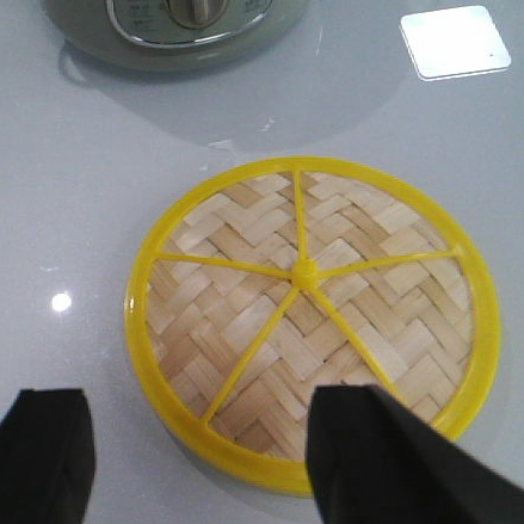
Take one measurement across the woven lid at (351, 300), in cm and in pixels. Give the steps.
Physical size ≈ 21.6 cm
Edges: (141, 381), (477, 252)
Size in pixels = sqrt((477 - 141)^2 + (381 - 252)^2) = 360 px
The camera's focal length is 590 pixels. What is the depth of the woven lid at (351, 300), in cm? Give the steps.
Distance = focal length * physical size / size in pixels = 590 * 21.6 / 360 = 35.4 cm
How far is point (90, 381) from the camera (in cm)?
36.5
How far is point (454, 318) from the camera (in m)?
0.334
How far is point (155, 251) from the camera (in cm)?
38.2
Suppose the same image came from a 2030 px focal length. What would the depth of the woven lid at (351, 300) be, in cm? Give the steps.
Distance = focal length * physical size / size in pixels = 2030 * 21.6 / 360 = 121.8 cm
